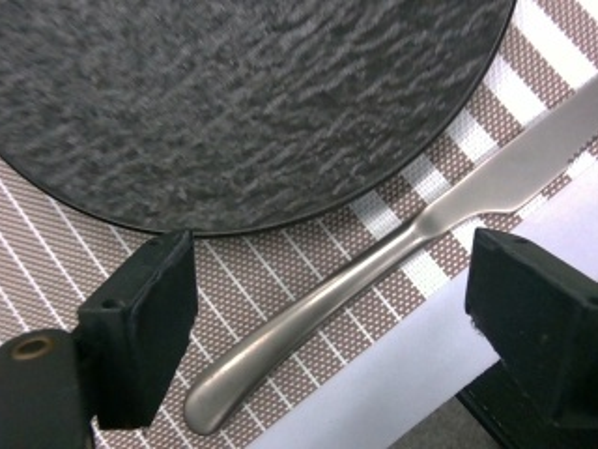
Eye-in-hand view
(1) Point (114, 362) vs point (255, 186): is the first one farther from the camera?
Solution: No.
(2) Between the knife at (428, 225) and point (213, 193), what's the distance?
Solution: 7.7 centimetres.
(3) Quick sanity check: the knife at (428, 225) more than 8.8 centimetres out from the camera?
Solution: Yes.
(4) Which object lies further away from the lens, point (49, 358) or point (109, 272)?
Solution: Point (109, 272).
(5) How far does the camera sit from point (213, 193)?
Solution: 13.5 centimetres.
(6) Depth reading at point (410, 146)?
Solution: 12.9 centimetres.
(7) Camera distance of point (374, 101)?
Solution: 13.6 centimetres.
